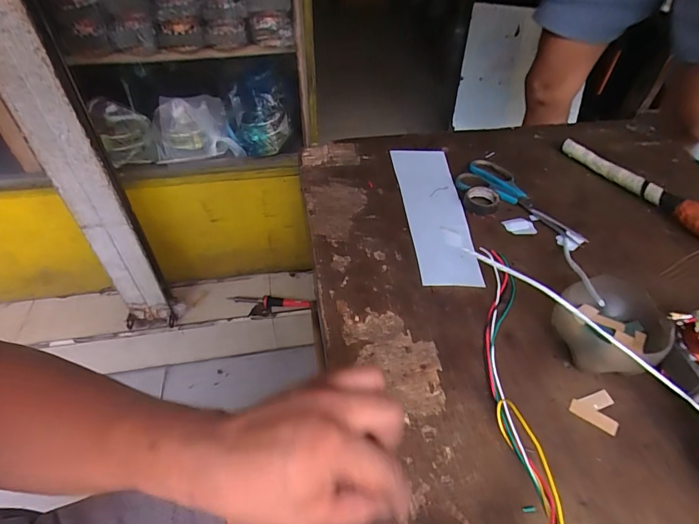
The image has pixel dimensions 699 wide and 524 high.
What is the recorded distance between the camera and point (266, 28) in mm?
725

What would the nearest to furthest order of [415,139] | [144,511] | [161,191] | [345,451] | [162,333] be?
[345,451]
[144,511]
[415,139]
[161,191]
[162,333]

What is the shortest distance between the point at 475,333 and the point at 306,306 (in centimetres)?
67.2

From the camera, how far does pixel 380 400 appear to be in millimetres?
260

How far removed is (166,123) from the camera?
0.842 meters

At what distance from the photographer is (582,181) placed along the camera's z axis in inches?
23.90

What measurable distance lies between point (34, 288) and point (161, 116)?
594 mm

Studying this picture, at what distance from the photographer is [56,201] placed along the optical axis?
34.01 inches

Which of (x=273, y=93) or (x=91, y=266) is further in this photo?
(x=91, y=266)

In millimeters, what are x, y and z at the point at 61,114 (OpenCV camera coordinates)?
(-463, -237, 643)

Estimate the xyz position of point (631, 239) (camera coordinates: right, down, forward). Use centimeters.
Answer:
(35.9, -2.9, 50.8)

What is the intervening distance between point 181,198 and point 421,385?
742mm

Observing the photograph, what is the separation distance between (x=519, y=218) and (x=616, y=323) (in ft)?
0.612

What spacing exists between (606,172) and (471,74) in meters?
0.799

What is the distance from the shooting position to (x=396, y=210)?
54.8cm

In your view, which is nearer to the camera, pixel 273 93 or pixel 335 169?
pixel 335 169

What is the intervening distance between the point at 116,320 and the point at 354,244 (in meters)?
0.899

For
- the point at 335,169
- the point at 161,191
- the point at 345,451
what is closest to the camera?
the point at 345,451

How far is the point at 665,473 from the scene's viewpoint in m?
0.318

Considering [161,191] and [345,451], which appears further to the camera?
[161,191]

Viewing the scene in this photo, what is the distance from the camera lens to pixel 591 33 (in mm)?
790

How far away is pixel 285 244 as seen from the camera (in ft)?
3.423

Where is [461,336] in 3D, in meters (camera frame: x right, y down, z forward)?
(0.113, 0.076, 0.404)
